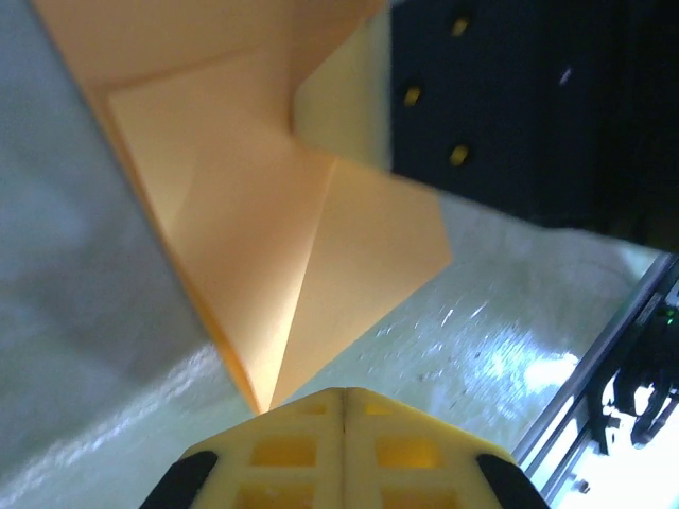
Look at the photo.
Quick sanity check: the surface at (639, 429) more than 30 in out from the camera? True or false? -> false
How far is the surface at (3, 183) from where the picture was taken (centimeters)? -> Roughly 8.5 cm from the viewpoint.
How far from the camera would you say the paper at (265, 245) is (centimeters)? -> Its depth is about 12.3 cm.
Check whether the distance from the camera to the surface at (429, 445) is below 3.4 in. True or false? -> true
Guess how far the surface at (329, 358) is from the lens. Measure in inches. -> 5.6 in from the camera.
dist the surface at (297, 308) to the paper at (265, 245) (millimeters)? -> approx 23 mm
